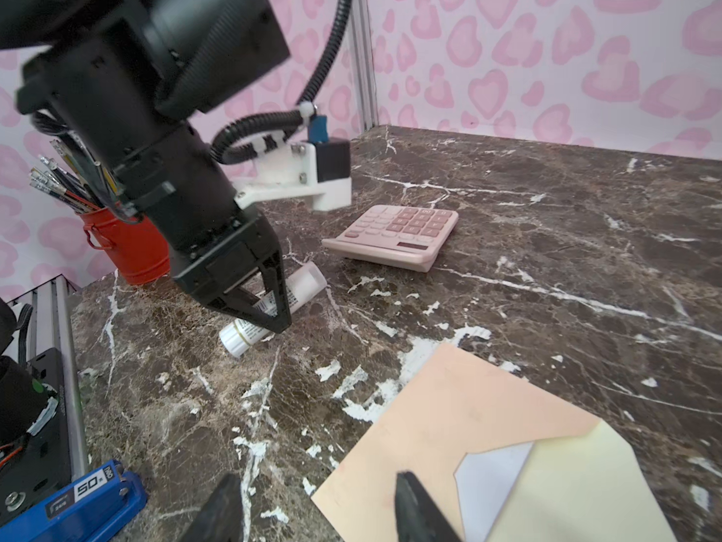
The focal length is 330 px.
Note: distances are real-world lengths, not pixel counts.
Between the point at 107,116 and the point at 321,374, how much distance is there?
0.23 meters

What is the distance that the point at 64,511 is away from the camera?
0.609ft

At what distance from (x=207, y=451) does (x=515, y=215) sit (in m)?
0.41

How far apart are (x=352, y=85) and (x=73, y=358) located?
2.441ft

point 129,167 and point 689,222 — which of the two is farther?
point 689,222

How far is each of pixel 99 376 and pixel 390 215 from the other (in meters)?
0.38

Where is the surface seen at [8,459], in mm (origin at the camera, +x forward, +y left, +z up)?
(244, 308, -154)

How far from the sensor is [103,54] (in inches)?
5.68

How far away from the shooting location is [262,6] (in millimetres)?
148

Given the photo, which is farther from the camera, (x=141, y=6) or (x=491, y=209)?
(x=491, y=209)

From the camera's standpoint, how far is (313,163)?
22.8 centimetres

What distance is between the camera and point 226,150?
0.20m

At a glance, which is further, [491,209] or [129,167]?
[491,209]

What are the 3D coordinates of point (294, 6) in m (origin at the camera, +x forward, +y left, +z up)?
(0.642, 0.133, 0.481)

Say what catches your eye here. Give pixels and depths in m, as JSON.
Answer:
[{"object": "letter", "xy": [489, 486], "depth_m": 0.212}]

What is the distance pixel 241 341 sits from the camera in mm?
256

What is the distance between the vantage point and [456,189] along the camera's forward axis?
1.643ft

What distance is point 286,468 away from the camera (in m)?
0.23
